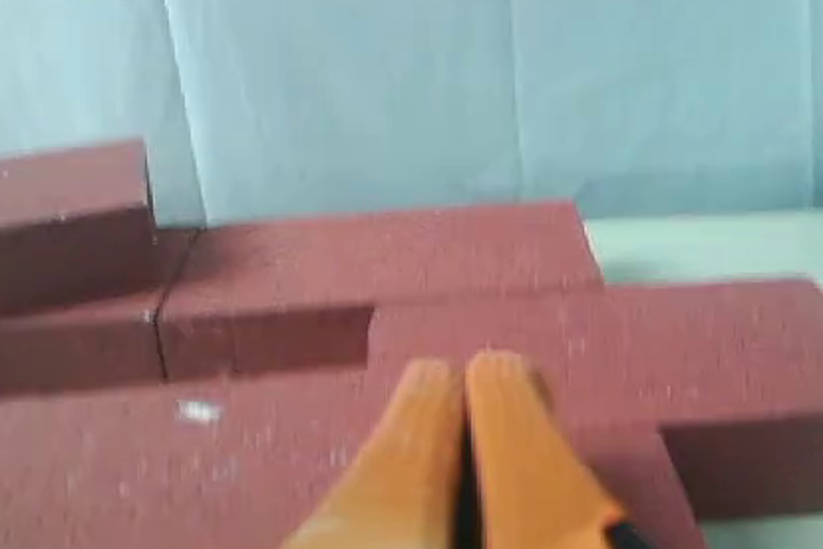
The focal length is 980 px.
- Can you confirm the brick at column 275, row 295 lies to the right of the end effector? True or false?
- False.
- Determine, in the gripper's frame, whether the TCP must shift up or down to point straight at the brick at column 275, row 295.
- Down.
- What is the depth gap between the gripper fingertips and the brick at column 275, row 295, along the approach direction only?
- 14.8 inches.
